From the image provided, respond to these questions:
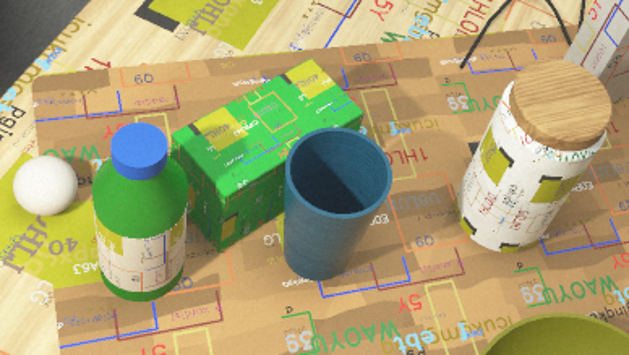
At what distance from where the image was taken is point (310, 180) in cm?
64.2

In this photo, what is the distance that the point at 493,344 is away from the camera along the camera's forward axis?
0.612 m

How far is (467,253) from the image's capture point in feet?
2.272

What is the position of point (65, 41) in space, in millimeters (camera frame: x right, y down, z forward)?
(-190, -105, 752)

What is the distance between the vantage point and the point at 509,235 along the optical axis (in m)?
0.669

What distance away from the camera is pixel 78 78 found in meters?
0.731

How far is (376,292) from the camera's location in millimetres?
667

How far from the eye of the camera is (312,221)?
0.585 metres

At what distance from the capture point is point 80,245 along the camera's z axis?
659mm

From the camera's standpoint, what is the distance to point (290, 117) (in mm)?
642
